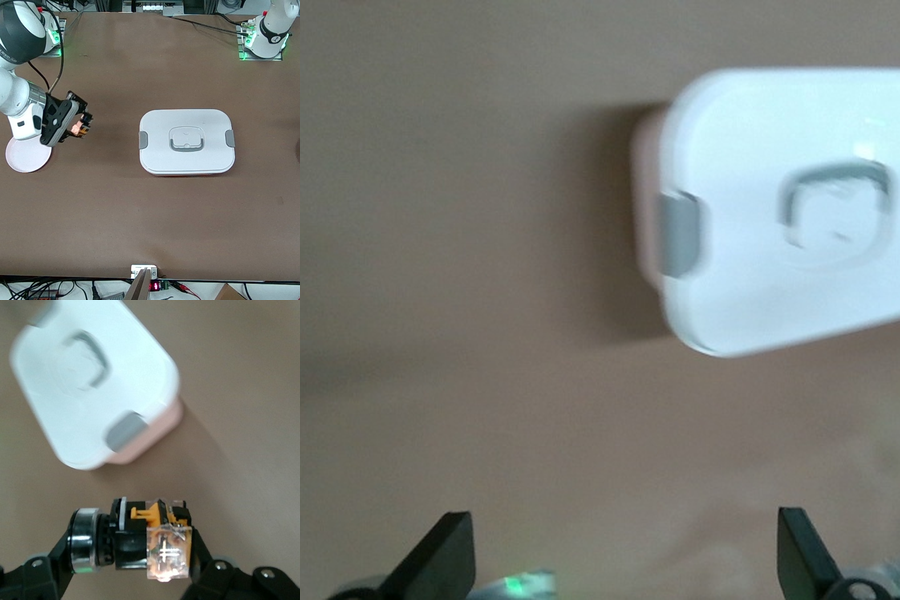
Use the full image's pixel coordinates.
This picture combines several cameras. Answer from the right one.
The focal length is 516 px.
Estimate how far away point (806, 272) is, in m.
0.477
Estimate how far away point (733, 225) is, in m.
0.427
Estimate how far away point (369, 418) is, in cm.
51.0
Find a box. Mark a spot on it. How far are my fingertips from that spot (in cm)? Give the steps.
Where the fingertips would meet: at (629, 518), depth: about 16.4 cm
Box: at (818, 199), depth: about 45.4 cm
Ahead = object depth - fingertip depth = 45.4 - 16.4 = 29.0 cm
Right of the fingertips: about 14.9 cm
Down from the fingertips: about -17.2 cm
Total distance = sqrt(ahead^2 + right^2 + down^2) = sqrt(29.0^2 + 14.9^2 + (-17.2)^2) = 36.9 cm
